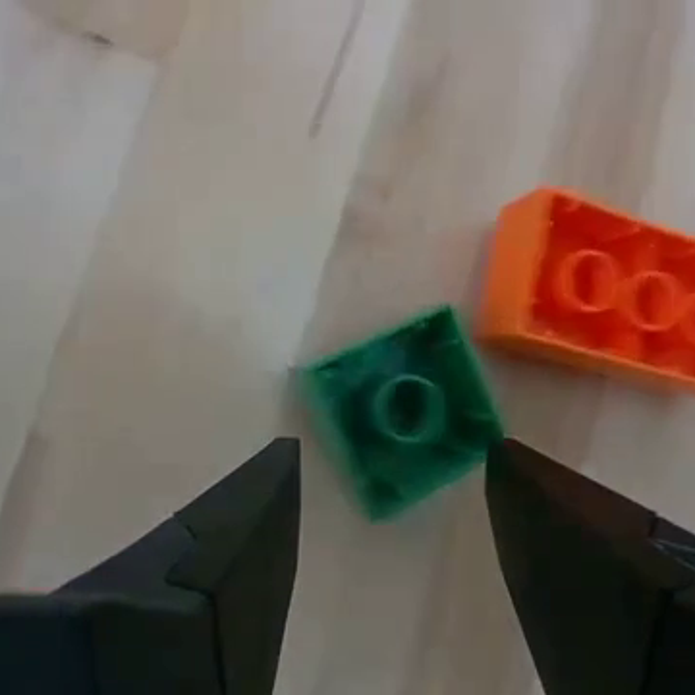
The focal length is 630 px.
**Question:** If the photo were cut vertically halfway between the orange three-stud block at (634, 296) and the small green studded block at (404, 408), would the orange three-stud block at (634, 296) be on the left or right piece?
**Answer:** right

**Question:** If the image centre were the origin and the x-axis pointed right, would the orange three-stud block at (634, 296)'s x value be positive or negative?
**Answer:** positive

